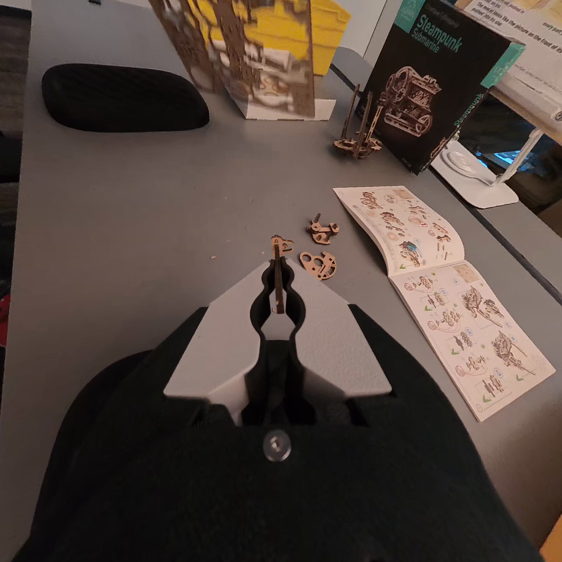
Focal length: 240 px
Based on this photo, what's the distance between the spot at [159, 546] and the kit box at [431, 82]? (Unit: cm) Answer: 52.2
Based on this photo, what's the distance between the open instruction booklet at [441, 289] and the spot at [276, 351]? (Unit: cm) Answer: 22.3
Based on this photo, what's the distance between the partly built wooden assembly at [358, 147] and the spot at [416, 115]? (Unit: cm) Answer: 13.0
